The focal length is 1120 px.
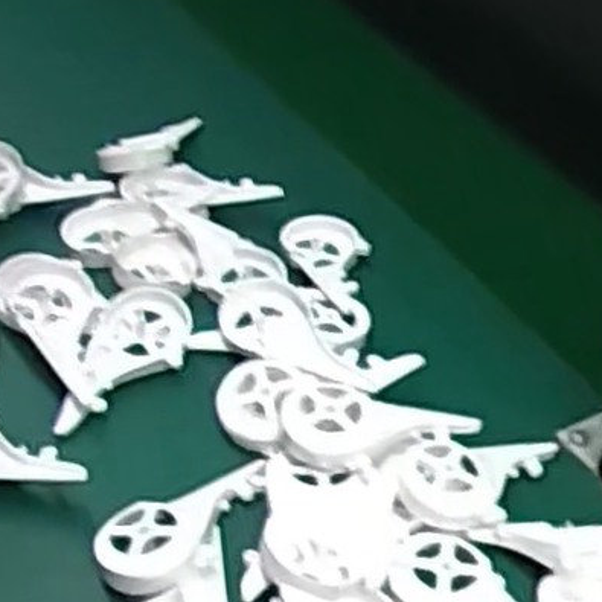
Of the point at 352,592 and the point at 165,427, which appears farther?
the point at 165,427

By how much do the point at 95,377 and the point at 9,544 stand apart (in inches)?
3.73

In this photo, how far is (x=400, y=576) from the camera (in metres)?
0.463

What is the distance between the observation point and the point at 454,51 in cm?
198.5

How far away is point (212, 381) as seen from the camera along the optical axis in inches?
21.85

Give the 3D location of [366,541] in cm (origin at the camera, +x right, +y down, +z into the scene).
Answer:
(2.8, 10.2, 47.4)

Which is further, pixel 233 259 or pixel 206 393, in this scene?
pixel 233 259

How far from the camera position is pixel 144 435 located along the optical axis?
52.9 centimetres

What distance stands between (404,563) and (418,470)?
0.040 metres

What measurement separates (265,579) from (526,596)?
0.111 meters

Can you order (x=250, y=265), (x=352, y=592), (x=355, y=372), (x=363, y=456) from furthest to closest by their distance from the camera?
1. (x=250, y=265)
2. (x=355, y=372)
3. (x=363, y=456)
4. (x=352, y=592)

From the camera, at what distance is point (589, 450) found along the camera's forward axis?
544mm

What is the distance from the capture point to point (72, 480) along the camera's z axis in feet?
1.583

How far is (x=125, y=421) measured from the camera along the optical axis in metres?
0.536

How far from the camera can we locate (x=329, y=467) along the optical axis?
49.4 cm

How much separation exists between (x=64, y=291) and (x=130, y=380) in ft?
0.215

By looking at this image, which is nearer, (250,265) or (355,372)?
(355,372)

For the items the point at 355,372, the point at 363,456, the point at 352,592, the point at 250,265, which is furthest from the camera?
the point at 250,265

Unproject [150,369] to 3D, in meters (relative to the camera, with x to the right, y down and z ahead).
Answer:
(-0.075, 0.034, 0.557)

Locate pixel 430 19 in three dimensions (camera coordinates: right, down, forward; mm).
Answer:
(223, -485, 1928)

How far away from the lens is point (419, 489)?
1.565 feet

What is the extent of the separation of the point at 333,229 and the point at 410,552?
234 millimetres

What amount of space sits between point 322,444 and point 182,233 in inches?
7.17
